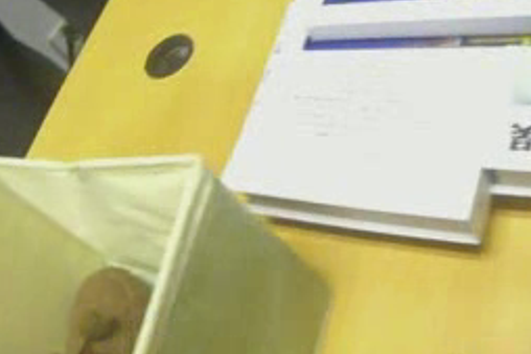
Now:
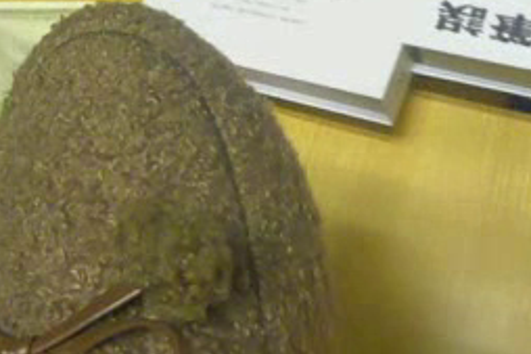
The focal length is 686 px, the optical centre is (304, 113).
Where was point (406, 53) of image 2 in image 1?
[485, 176]
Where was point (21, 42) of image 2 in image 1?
[125, 196]
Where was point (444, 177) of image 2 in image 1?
out of view
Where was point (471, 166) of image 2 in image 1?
out of view
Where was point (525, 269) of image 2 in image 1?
out of view
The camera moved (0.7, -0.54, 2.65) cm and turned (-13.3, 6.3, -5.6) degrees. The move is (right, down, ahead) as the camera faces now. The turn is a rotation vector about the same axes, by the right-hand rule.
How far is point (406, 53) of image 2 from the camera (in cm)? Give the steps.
Same point in image 1: (485, 176)
Lens distortion: too large to triangulate
Depth by eye ≈ 33.9 cm
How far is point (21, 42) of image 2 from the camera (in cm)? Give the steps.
Same point in image 1: (125, 196)
Lens distortion: too large to triangulate
Depth by eye ≈ 32.2 cm
